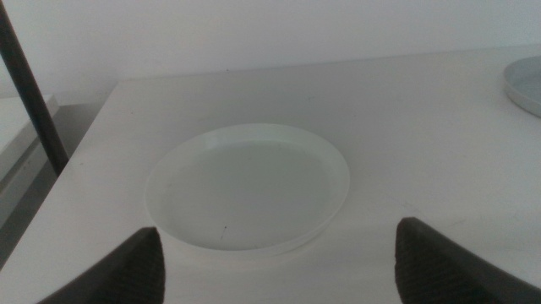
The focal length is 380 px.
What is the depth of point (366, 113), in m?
0.479
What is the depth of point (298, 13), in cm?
58.1
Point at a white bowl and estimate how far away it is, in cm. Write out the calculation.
Location: (246, 186)
Opposite edges: (149, 176), (346, 197)
Span in the image = √((346 − 149)² + (197 − 176)²) = 198 px
Actual span ≈ 18.6 cm
Distance from the camera = focal length × actual span ÷ span in the image = 380 × 18.6 ÷ 198 = 35.7 cm
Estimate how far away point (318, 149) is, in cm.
39.5
